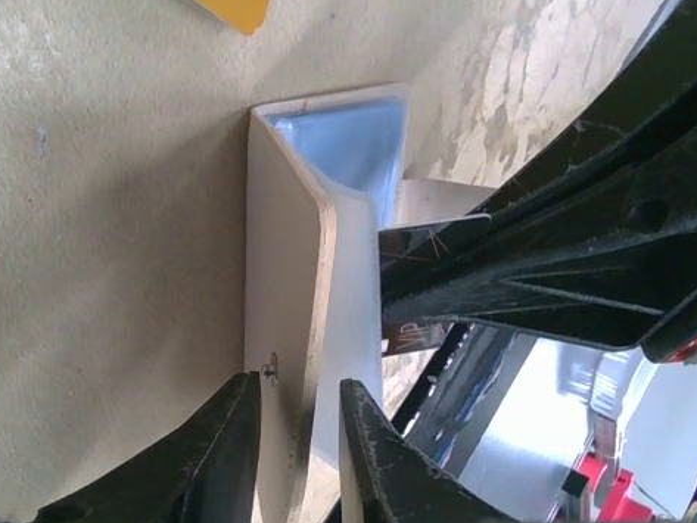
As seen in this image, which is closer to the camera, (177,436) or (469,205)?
(177,436)

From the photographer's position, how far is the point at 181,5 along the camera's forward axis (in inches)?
6.07

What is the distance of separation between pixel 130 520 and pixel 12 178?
0.10 meters

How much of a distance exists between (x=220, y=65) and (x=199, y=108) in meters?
0.01

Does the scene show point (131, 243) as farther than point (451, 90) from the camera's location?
No

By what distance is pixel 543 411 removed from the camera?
0.59m

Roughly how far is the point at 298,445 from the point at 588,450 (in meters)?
0.86

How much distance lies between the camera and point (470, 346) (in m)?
0.38

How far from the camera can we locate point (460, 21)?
26.3cm

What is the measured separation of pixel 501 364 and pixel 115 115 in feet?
1.11

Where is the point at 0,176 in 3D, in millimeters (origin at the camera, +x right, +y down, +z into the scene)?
(-73, -18, 131)

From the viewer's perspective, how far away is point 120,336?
17.0 centimetres

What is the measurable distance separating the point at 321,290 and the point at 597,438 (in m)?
0.87

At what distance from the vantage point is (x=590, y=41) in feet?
1.29

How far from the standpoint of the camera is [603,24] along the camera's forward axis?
403mm

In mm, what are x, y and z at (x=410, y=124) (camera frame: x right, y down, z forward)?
(24, -54, 254)

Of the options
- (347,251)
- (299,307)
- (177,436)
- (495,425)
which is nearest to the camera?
(177,436)

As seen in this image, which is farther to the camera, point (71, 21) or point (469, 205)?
point (469, 205)

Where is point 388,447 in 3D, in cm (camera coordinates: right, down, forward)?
(0.6, 2.9, 9.7)

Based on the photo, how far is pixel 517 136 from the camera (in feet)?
1.15

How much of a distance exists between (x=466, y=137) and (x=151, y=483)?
249 mm

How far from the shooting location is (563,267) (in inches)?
7.09

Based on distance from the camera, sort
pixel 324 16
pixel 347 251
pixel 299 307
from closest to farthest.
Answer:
pixel 299 307 → pixel 347 251 → pixel 324 16
